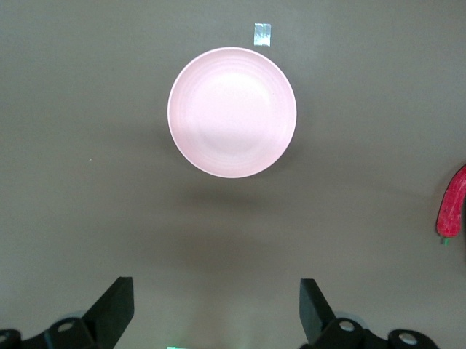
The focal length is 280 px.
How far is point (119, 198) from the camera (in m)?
0.504
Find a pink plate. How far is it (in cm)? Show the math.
Pixel: (231, 103)
Endpoints: (231, 47), (231, 177)
Apparent size = 177 - 47 = 130 px
Actual size ≈ 19.7 cm
Distance = focal length · actual size / apparent size = 280 · 19.7 / 130 = 42.4 cm
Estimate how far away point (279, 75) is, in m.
0.418
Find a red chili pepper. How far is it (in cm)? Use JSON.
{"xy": [448, 219], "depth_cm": 48.6}
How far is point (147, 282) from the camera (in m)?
0.559
